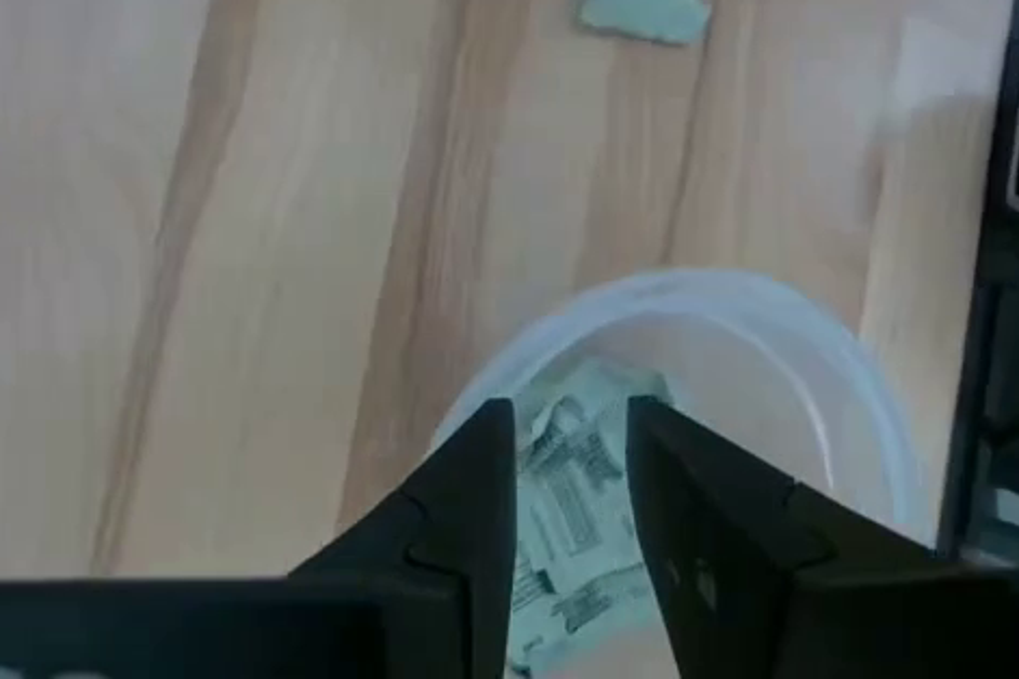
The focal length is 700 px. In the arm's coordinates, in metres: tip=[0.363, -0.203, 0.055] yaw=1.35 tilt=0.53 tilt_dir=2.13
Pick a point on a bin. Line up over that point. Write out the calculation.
Bin: at (821, 388)
Spot straight below the gripper: (454, 384)
Error right in the picture ≈ 0.108 m
Error up in the picture ≈ -0.006 m
Picture right, in the arm's axes = (cos(yaw), sin(yaw)) = (cos(1.35), sin(1.35)) = (0.219, 0.976)
Picture up, in the arm's axes = (-sin(yaw), cos(yaw)) = (-0.976, 0.219)
Move = error right × picture right + error up × picture up = 0.108 × (0.219, 0.976) + (-0.006) × (-0.976, 0.219) = (0.030, 0.104) m
Target = tip + move = (0.363, -0.203) + (0.030, 0.104) = (0.393, -0.099) m
Length of the move = √(0.030² + 0.104²) = 0.108 m
Already lined up (within 0.02 m)? 0.108 ≥ 0.02, so no
